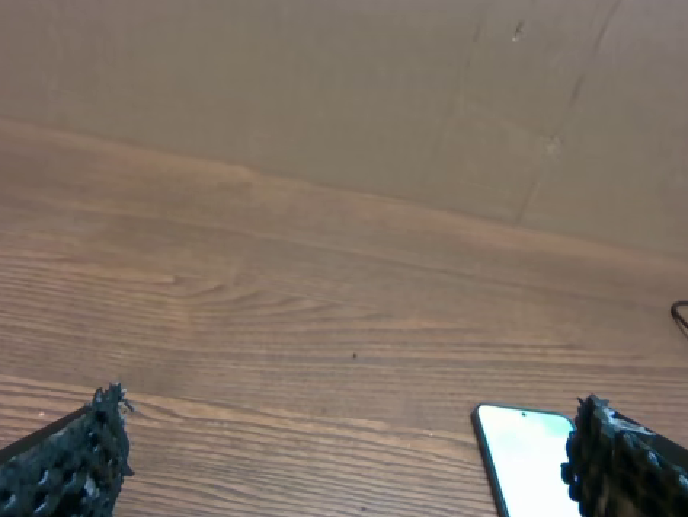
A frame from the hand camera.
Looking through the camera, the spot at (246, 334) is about 35 centimetres away.
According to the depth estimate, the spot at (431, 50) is 54 centimetres from the camera.
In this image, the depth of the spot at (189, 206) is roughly 49 centimetres.
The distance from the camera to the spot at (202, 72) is 55 centimetres.
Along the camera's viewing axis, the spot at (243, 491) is 25 centimetres out.
